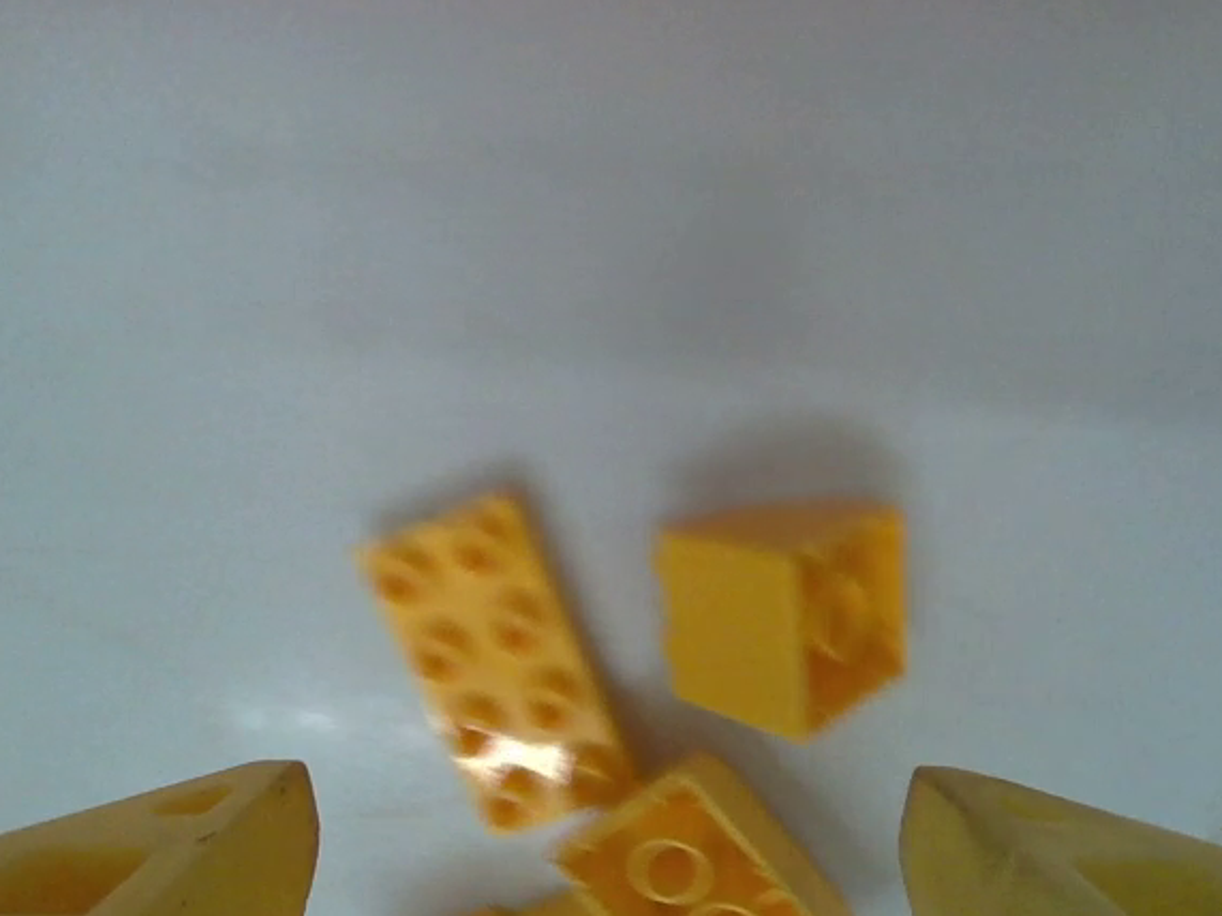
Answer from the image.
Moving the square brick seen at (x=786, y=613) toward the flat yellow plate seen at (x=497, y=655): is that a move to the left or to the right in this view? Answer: Left
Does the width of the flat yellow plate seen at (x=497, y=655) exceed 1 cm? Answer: Yes
